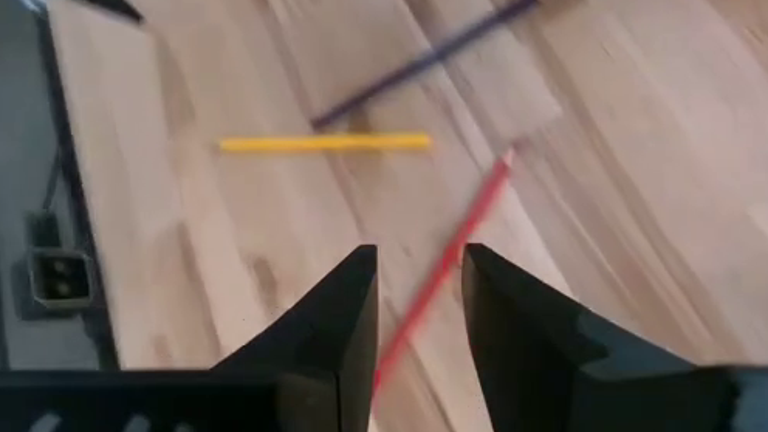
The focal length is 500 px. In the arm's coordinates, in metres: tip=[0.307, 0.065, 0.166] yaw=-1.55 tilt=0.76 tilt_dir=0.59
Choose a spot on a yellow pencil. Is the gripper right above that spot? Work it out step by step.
Yellow pencil: pixel (384, 141)
Where the gripper would land: (553, 293)
Error right in the picture ~ -0.091 m
Error up in the picture ~ 0.095 m
Picture right, in the arm's axes = (cos(yaw), sin(yaw)) = (cos(-1.55), sin(-1.55)) = (0.021, -1.000)
Picture up, in the arm's axes = (-sin(yaw), cos(yaw)) = (1.000, 0.021)
Move = error right * picture right + error up * picture up = -0.091 * (0.021, -1.000) + 0.095 * (1.000, 0.021) = (0.093, 0.093) m
New position = tip + move = (0.307, 0.065) + (0.093, 0.093) = (0.400, 0.158) m
Length of the move = sqrt(0.093**2 + 0.093**2) = 0.132 m
Lined up (within 0.02 m)? 0.132 >= 0.02, so no
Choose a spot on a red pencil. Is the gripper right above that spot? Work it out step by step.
Red pencil: pixel (497, 177)
Where the gripper would land: (553, 293)
Error right in the picture ~ -0.024 m
Error up in the picture ~ 0.065 m
Picture right, in the arm's axes = (cos(yaw), sin(yaw)) = (cos(-1.55), sin(-1.55)) = (0.021, -1.000)
Picture up, in the arm's axes = (-sin(yaw), cos(yaw)) = (1.000, 0.021)
Move = error right * picture right + error up * picture up = -0.024 * (0.021, -1.000) + 0.065 * (1.000, 0.021) = (0.064, 0.025) m
New position = tip + move = (0.307, 0.065) + (0.064, 0.025) = (0.371, 0.090) m
Length of the move = sqrt(0.064**2 + 0.025**2) = 0.069 m
Lined up (within 0.02 m)? 0.069 >= 0.02, so no
